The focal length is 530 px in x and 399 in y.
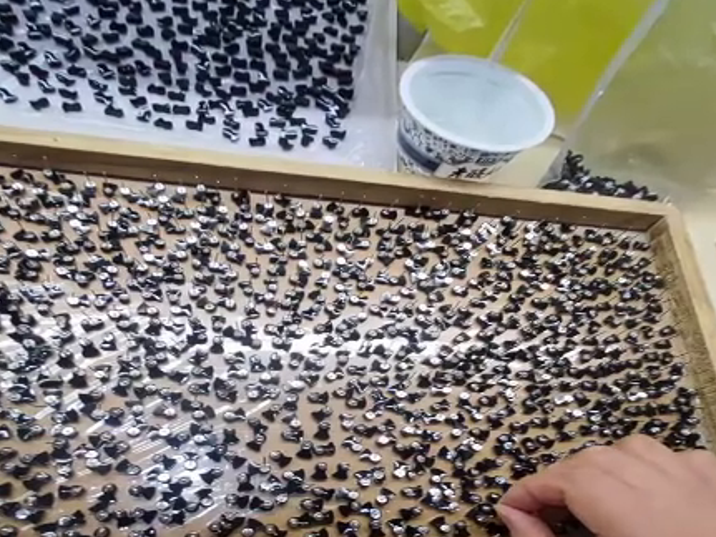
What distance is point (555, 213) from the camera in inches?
13.34

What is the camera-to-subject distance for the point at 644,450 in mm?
189

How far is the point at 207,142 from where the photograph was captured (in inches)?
12.86

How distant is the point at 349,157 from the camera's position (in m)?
0.346

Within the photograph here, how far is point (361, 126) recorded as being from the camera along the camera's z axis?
36.8cm

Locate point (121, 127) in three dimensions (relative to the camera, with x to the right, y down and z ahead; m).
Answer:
(-0.128, -0.092, 0.323)

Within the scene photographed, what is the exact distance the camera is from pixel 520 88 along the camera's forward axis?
1.142 ft

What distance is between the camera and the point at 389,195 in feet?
1.037

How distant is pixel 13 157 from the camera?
277 mm

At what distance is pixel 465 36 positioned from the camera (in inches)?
16.06

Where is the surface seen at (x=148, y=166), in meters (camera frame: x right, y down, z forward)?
(-0.103, -0.060, 0.287)
